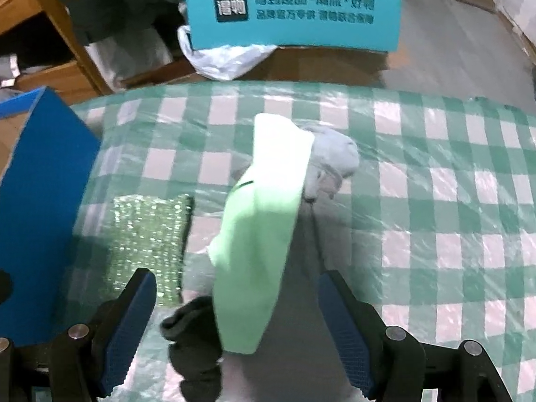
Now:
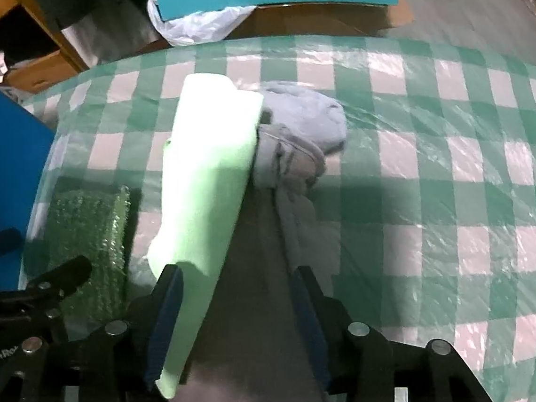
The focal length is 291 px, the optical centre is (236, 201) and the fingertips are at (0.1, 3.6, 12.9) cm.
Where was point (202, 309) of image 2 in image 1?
[271, 297]
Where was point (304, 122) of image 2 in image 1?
[332, 154]
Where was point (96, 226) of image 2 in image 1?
[156, 226]
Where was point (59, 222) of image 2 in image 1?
[118, 221]
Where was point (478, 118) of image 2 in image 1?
[455, 153]
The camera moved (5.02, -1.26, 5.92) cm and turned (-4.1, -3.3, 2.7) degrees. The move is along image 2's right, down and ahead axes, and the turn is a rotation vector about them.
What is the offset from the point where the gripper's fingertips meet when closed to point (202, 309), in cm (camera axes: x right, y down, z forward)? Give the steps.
Same point in image 1: (271, 297)
Lens distortion: small
With the camera's turn undone = (271, 297) rotated by (4.1, 3.3, -2.7) degrees = (291, 273)
Shift in x = 291 - 202 = 89 px
Pixels from centre = 291 - 236 = 55 px
Depth = (focal length × move right - pixels from centre × move ahead) / shift = (291 × 5.02 - 55 × 5.92) / 89 = (1460.82 - 325.6) / 89 = 1135.22 / 89 = 12.8 cm
Right of the camera ≈ -1.5 cm
Down from the camera ≈ 5.0 cm
Offset = (right, down, depth) - fingertips = (-1.5, 5.0, 12.8) - (0.1, 3.6, 12.9) = (-1.6, 1.4, -0.1) cm
Would closing now pinch that exact spot? maybe
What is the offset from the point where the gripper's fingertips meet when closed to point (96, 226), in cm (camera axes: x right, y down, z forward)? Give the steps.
Same point in image 1: (156, 226)
Lens distortion: too large to triangulate
Depth by eye ≈ 20.3 cm
Right of the camera ≈ -10.7 cm
Down from the camera ≈ 1.9 cm
Offset = (right, down, depth) - fingertips = (-10.7, 1.9, 20.3) - (0.1, 3.6, 12.9) = (-10.8, -1.7, 7.4) cm
Would closing now pinch that exact spot? no
